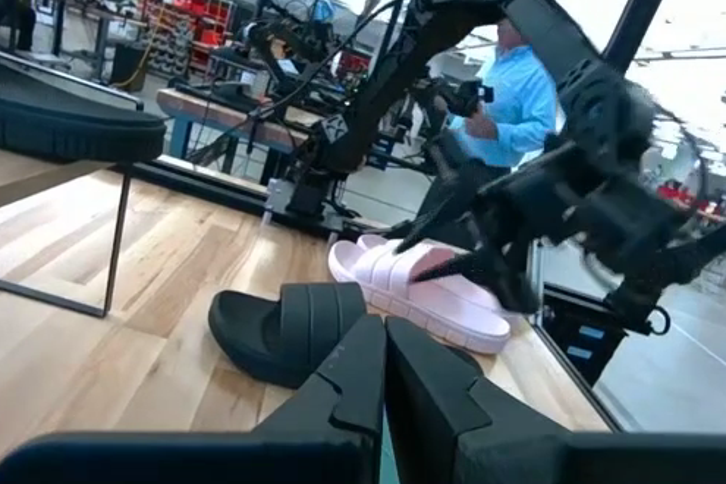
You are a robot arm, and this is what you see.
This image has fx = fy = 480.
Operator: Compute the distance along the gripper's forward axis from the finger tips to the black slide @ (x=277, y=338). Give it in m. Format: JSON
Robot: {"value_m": 0.285}
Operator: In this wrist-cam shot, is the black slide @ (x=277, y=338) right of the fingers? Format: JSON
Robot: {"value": false}
